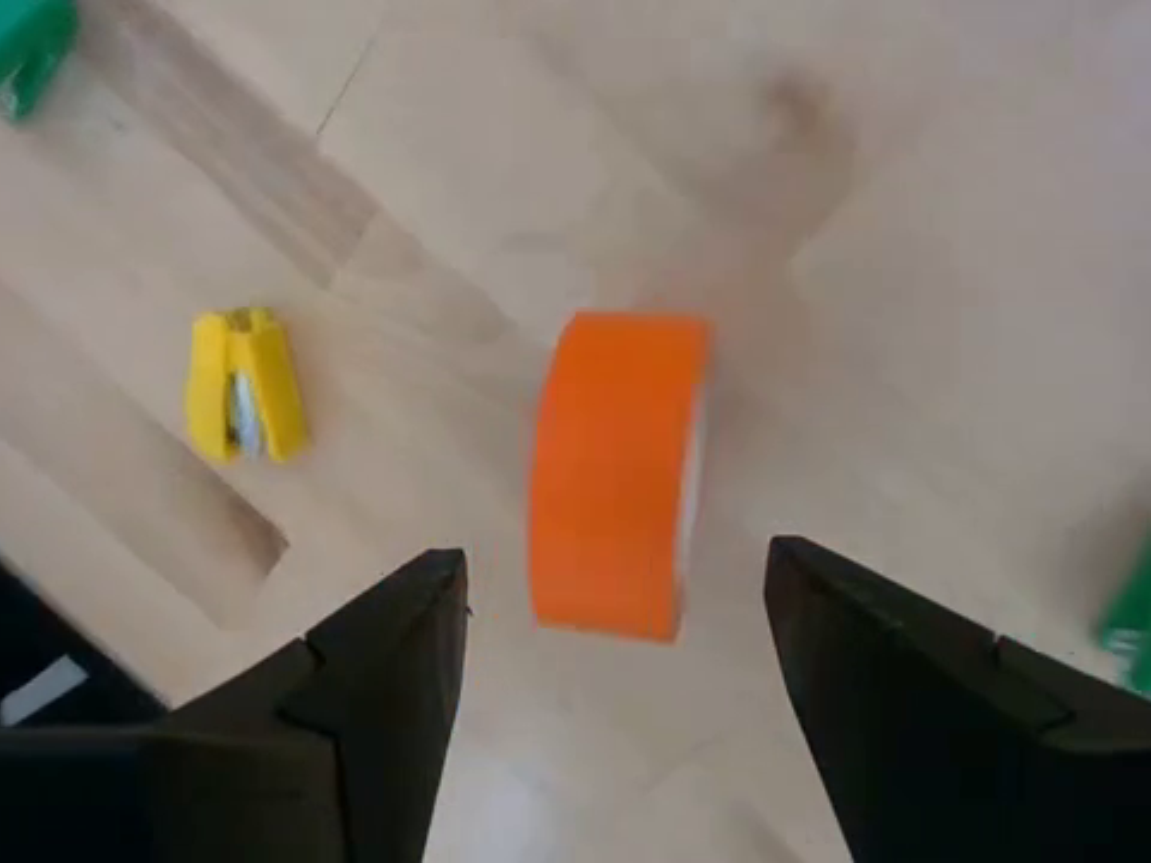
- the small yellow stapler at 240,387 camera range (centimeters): 19.1
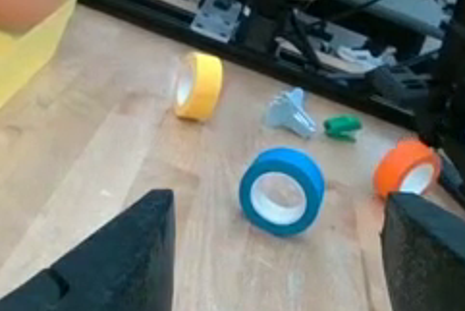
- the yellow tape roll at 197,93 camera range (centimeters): 58.0
